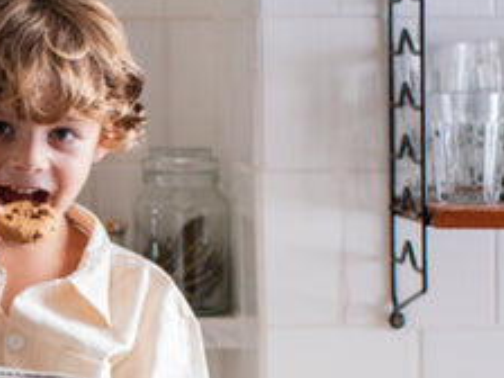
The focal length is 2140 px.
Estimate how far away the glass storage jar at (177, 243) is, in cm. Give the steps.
Endpoints: (199, 148), (199, 317)
True size ≈ 19.1 cm
Size in the image = 317 - 148 = 169 px
Distance = focal length × true size / size in the image = 2140 × 19.1 / 169 = 241.9 cm
